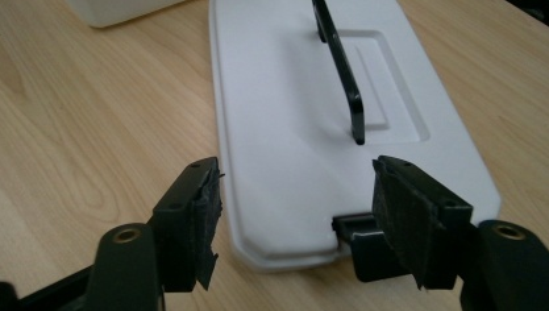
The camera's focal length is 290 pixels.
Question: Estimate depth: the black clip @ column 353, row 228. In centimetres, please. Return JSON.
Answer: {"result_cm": 15.0}

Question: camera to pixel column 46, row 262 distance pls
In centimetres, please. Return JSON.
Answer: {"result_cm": 15.5}

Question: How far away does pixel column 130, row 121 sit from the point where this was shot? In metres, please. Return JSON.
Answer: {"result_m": 0.200}

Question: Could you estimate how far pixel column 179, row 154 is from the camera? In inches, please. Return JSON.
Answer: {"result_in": 7.7}

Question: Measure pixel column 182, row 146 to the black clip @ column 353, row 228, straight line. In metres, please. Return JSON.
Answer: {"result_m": 0.124}

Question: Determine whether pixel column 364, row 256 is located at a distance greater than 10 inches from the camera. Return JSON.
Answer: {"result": false}

